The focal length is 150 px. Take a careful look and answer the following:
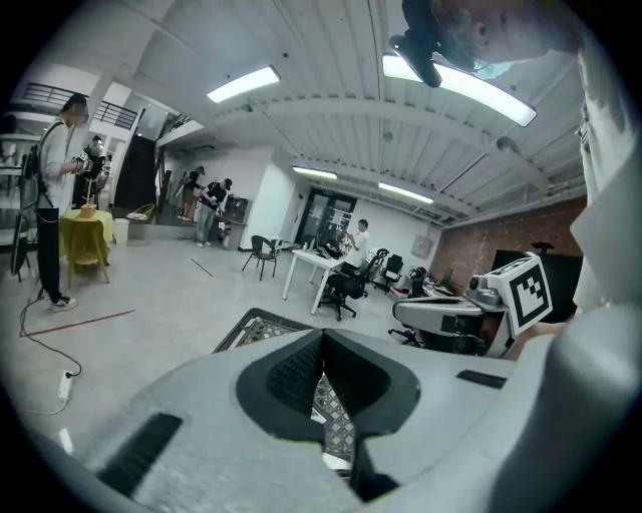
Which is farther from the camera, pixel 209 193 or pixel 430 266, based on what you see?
pixel 430 266

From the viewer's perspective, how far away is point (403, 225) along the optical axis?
14.606 ft

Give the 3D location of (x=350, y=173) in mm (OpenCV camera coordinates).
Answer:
(738, -1947, 3352)

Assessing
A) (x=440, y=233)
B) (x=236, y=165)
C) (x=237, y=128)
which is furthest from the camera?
(x=440, y=233)

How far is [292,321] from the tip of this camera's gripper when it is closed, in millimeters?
715

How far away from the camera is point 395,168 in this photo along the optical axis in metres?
2.701

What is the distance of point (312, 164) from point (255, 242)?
8.498 ft

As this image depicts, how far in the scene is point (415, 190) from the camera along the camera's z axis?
2.931 metres

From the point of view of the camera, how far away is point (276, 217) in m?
4.326

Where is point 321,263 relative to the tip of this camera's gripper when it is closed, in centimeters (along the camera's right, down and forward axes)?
(1.2, 6.2, 186.5)

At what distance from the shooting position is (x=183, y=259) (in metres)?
2.053

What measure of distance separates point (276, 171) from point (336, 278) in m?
3.185

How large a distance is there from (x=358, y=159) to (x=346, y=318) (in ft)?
10.446

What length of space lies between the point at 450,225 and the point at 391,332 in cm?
347.1

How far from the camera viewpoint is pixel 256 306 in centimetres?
177.5

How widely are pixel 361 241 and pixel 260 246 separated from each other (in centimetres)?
182.2

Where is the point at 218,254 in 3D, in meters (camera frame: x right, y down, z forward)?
(-2.126, 0.016, 2.809)

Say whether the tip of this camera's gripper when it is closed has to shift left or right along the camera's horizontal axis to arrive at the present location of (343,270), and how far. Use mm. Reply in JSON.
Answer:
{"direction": "right", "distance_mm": 415}

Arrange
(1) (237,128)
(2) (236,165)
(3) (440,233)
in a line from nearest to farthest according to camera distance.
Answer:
(1) (237,128) → (2) (236,165) → (3) (440,233)

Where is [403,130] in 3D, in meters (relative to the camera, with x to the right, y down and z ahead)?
(1.177, -1.741, 1.603)

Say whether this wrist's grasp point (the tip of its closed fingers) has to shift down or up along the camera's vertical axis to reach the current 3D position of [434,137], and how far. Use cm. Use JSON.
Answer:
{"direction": "up", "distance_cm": 163.9}

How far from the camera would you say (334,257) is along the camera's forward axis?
8.765 feet

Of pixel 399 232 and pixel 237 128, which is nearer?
pixel 237 128

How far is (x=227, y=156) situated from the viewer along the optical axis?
3.595 meters

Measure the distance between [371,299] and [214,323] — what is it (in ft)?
10.337

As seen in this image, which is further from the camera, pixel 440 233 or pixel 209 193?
pixel 440 233

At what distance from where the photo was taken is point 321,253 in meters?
2.306
